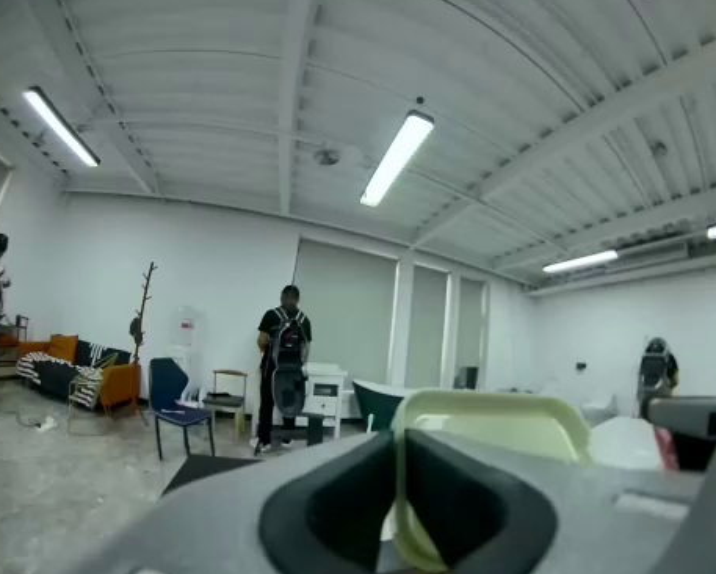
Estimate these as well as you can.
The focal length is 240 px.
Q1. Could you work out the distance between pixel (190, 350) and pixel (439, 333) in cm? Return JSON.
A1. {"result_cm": 352}

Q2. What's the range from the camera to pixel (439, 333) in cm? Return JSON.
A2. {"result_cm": 367}

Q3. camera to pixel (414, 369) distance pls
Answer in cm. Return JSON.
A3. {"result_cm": 341}

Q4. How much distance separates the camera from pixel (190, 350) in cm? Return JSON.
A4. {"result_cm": 244}

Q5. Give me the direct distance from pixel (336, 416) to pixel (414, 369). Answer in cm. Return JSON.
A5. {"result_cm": 151}

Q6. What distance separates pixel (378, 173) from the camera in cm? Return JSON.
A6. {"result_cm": 190}

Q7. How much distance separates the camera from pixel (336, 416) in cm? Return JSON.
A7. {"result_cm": 242}

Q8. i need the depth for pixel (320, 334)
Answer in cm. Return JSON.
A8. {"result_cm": 319}

